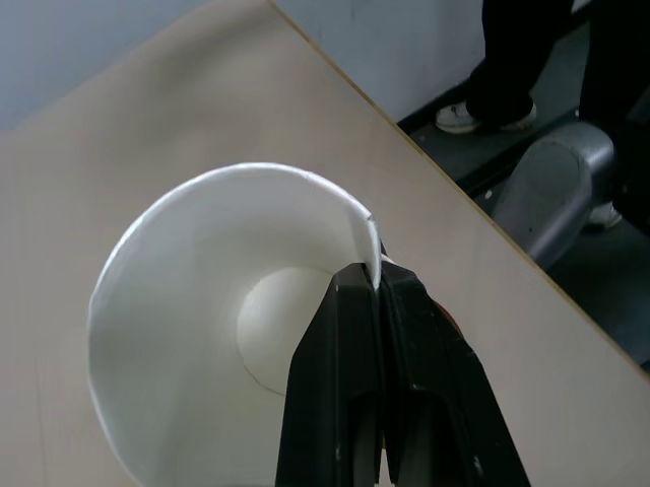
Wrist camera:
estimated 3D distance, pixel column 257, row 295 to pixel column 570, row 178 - 0.405 m
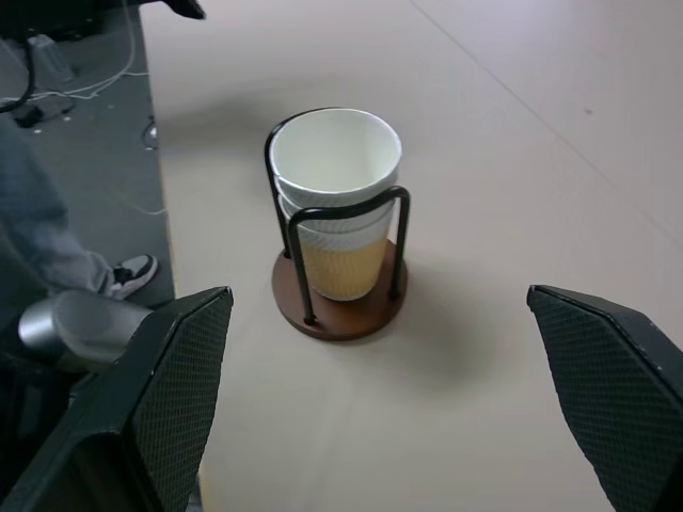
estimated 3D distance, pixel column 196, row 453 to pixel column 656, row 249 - 0.380 m
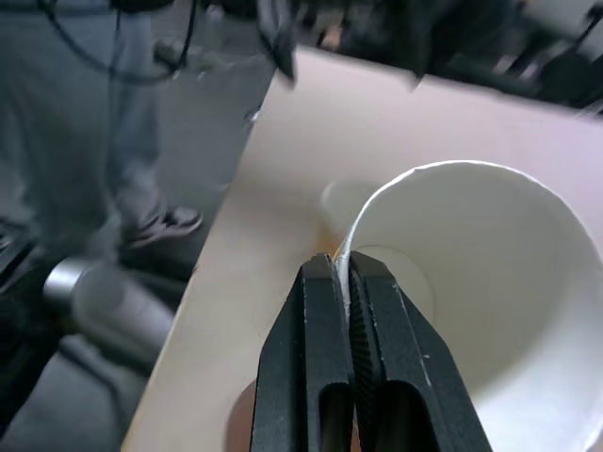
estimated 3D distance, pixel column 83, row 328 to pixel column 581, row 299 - 0.453 m
